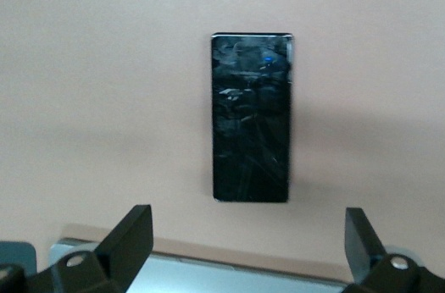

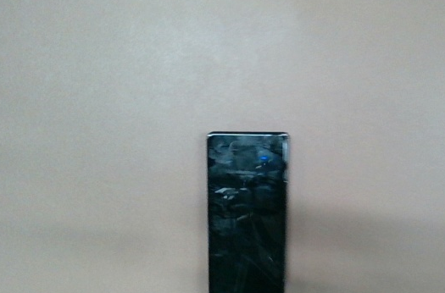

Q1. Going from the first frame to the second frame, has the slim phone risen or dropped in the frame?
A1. dropped

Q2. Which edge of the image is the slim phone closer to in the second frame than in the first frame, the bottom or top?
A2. bottom

